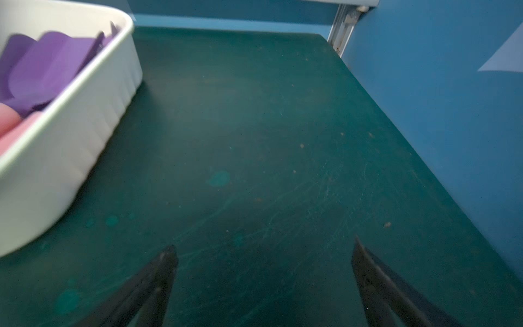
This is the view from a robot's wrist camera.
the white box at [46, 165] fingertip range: 0.137 metres
